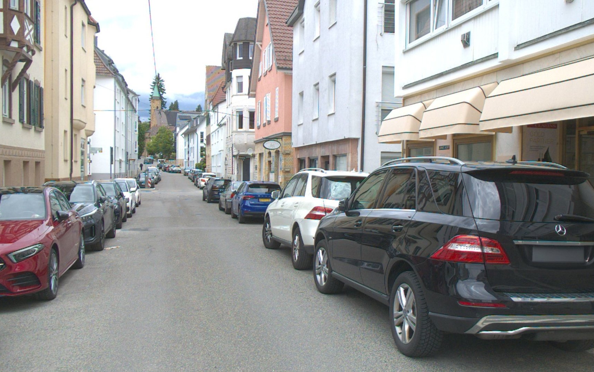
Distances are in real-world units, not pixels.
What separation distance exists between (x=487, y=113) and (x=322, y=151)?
14.0 meters

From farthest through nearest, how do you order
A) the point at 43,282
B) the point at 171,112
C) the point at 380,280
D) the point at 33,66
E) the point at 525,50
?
1. the point at 171,112
2. the point at 33,66
3. the point at 525,50
4. the point at 43,282
5. the point at 380,280

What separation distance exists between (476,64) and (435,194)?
6905 mm

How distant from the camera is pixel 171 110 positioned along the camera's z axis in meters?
45.0

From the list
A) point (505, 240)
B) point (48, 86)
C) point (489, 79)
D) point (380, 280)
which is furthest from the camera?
point (48, 86)

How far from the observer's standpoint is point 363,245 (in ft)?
20.8

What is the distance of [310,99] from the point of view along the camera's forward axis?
24962 mm

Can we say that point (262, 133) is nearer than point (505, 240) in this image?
No

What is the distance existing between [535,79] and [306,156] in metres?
17.8

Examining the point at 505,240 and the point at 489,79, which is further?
the point at 489,79

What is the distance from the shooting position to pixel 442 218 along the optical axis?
4.65 m

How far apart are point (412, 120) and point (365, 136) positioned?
22.0 feet

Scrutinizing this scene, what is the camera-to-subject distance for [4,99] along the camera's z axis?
729 inches

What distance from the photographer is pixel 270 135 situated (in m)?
35.4

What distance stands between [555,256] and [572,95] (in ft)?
12.7

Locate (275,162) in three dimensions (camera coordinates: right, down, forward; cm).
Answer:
(-127, -137, 3395)

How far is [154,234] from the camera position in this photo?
52.0ft

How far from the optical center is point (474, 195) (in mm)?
4485

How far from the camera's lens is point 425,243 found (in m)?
4.84

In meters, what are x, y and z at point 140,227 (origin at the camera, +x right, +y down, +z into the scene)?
(-5.05, 1.28, 18.11)

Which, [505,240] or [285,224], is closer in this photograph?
[505,240]

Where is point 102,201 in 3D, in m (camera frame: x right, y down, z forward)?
(-4.56, 0.35, 13.16)

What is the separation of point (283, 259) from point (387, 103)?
10.5 meters
